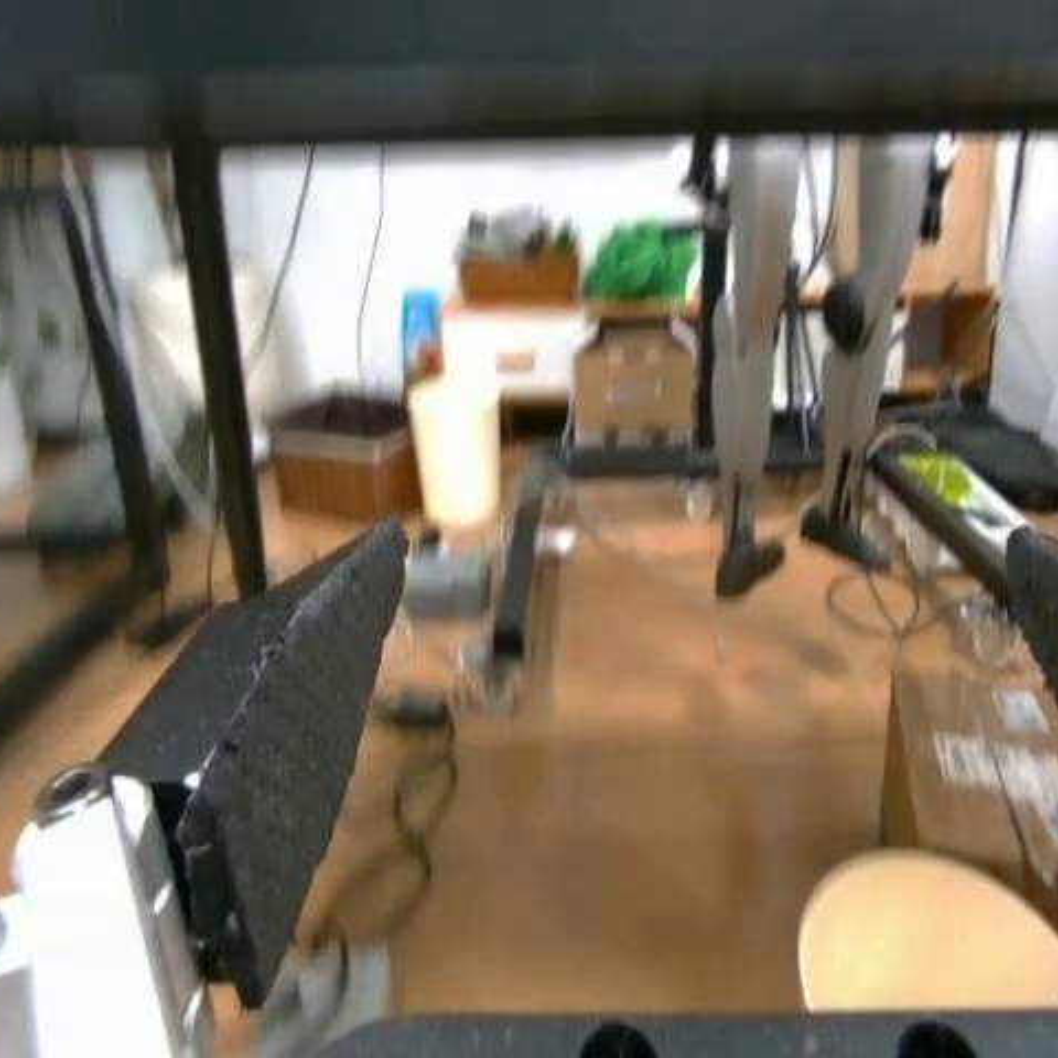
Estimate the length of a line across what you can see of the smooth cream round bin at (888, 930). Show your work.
Physical size ≈ 20.9 cm
Edge pixels: (800, 931), (1049, 929)
Apparent size = sqrt((1049 - 800)^2 + (931 - 929)^2) = 249 px
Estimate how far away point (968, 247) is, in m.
2.293
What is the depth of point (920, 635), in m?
1.511
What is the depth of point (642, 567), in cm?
176.8
